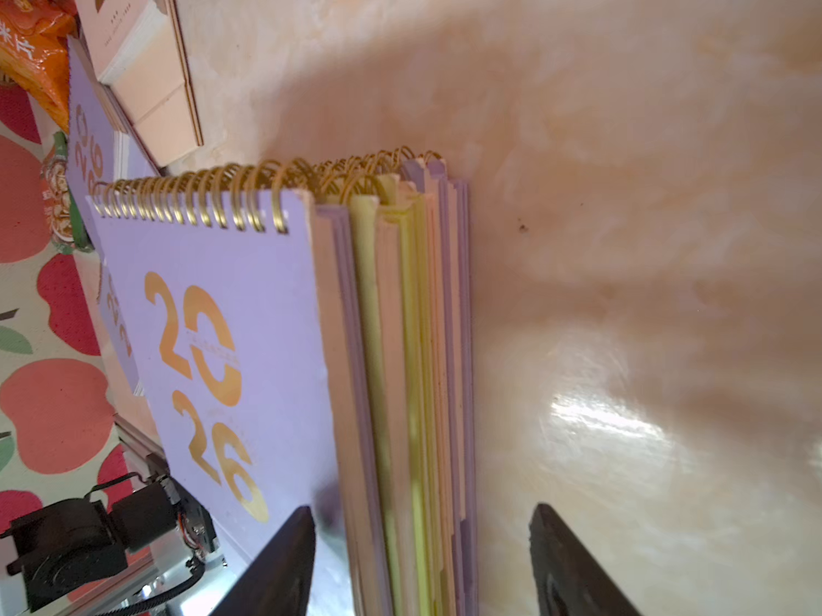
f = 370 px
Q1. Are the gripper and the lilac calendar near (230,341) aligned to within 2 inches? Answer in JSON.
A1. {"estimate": false}

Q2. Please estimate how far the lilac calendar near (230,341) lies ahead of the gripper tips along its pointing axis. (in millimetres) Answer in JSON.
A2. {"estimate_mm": 27}

